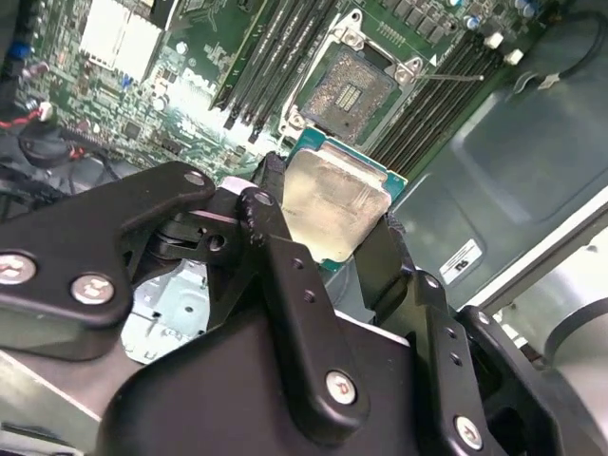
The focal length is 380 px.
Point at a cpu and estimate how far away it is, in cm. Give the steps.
Pixel: (334, 195)
Edge pixels: (284, 175), (373, 227)
Apparent size = √((373 − 284)² + (227 − 175)²) = 103 px
Actual size ≈ 4.1 cm
Distance = focal length × actual size / apparent size = 380 × 4.1 / 103 = 15.1 cm
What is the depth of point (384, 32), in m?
0.262
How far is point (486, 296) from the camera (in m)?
0.201
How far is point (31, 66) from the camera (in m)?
0.270
